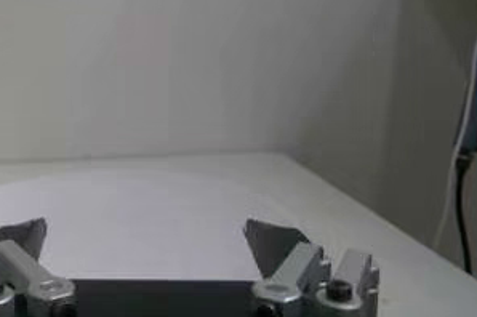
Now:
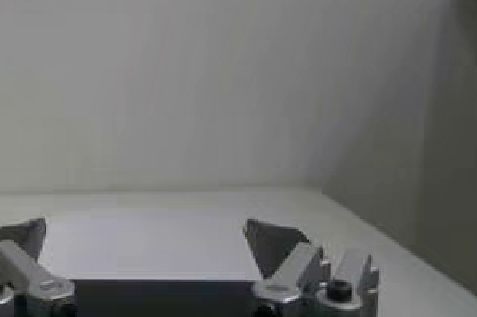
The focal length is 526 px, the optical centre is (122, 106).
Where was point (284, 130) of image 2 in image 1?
[251, 97]
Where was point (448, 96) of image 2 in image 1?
[410, 62]
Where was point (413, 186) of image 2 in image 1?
[377, 150]
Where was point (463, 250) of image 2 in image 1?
[425, 210]
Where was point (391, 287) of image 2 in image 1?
[342, 236]
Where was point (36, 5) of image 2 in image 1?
out of view
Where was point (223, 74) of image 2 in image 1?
[191, 43]
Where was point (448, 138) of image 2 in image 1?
[410, 103]
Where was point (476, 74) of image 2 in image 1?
[436, 40]
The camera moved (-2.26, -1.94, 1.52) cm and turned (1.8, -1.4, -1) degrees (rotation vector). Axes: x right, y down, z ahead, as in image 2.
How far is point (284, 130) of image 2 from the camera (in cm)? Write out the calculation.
Match in image 1: (251, 97)
Lens distortion: small
Corrected for the turn = (251, 97) rotated by (-1.8, 1.4, 1) degrees = (265, 116)
Parallax in x = 265 - 284 = -19 px
Pixels from centre = 265 - 122 = 143 px
Depth = (focal length * move right - pixels from centre * move ahead) / parallax = (526 * (-2.26) - 143 * 1.52) / (-19) = (-1188.76 - 217.36) / (-19) = -1406.12 / (-19) = 74.0 cm
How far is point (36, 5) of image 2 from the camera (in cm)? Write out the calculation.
Match in image 1: out of view, so can't triangulate
Estimated depth ≈ 69.5 cm
